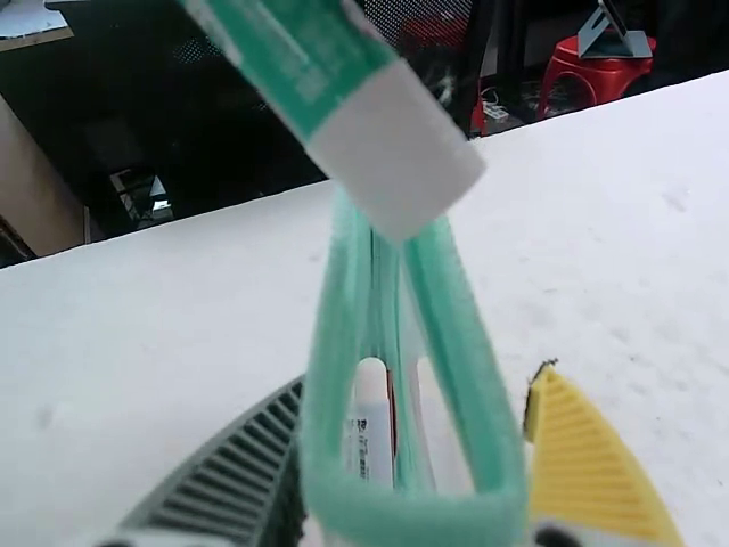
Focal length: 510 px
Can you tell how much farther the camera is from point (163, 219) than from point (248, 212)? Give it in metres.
~0.212 metres
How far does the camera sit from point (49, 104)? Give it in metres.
~1.243 metres
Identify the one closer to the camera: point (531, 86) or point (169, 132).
point (169, 132)
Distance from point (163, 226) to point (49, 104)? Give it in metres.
~1.003 metres
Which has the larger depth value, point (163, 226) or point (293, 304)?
point (163, 226)
